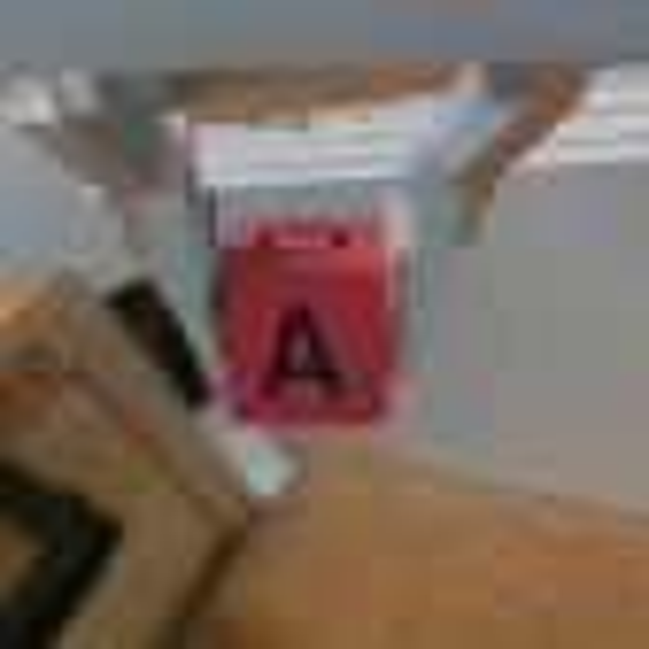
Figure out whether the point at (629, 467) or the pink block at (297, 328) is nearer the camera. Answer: the pink block at (297, 328)
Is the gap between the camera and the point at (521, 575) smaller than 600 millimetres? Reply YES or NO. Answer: YES
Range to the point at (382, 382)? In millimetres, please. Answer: 187 millimetres
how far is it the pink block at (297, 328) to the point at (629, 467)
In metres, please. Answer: 0.305 metres
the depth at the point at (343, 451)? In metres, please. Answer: 0.549 metres
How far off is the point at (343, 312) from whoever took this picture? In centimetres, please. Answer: 17.9 centimetres
